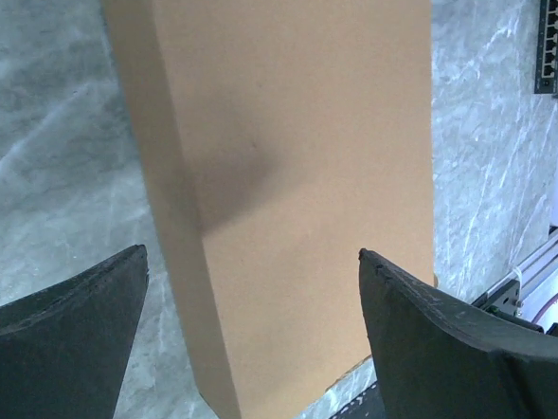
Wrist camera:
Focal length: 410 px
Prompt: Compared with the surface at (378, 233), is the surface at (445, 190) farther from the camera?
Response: yes

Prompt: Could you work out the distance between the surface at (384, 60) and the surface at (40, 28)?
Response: Somewhere around 0.175 metres.

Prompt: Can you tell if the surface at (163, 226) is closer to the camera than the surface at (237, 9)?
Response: no

